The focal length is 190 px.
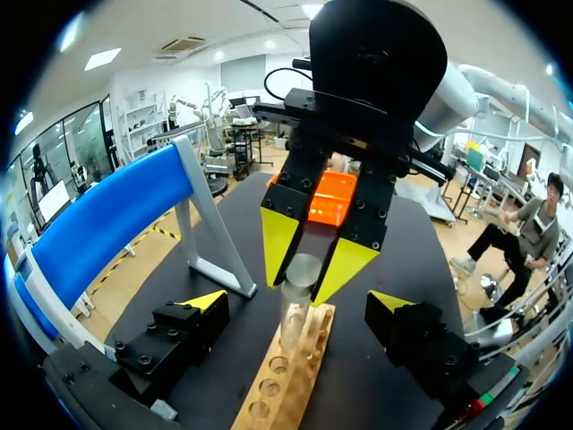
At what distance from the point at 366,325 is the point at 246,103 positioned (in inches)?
234.47

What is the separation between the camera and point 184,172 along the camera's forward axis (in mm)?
194

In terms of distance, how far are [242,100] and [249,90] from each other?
16.06 inches

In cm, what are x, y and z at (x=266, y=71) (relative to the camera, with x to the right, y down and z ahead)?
(-83.1, -434.5, 405.7)

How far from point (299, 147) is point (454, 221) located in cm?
245.6

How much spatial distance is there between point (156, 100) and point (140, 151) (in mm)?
1354

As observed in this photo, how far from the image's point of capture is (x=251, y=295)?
0.317 metres

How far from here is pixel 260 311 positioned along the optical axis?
30.1 centimetres

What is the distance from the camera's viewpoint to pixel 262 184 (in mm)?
660

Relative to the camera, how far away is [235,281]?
1.085ft

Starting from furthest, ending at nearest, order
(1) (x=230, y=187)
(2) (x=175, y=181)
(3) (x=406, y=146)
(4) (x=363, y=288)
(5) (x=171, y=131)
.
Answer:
(5) (x=171, y=131), (1) (x=230, y=187), (4) (x=363, y=288), (2) (x=175, y=181), (3) (x=406, y=146)

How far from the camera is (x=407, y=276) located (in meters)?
0.359

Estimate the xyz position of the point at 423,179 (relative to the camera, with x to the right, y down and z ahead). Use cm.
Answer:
(242.1, -84.6, 293.5)

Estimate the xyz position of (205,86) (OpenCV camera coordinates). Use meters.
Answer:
(-2.694, -4.124, 4.095)

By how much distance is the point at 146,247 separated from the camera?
140.3 centimetres

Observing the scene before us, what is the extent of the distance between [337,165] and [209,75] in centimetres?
542.3

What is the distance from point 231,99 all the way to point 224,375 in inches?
238.65

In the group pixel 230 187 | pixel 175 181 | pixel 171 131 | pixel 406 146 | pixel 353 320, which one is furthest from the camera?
pixel 171 131

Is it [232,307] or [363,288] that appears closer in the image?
[232,307]

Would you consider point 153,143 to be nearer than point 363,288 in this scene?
No

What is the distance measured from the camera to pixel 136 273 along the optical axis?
1.159 m

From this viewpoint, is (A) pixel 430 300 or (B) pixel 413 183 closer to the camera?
(A) pixel 430 300

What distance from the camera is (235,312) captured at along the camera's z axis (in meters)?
0.296
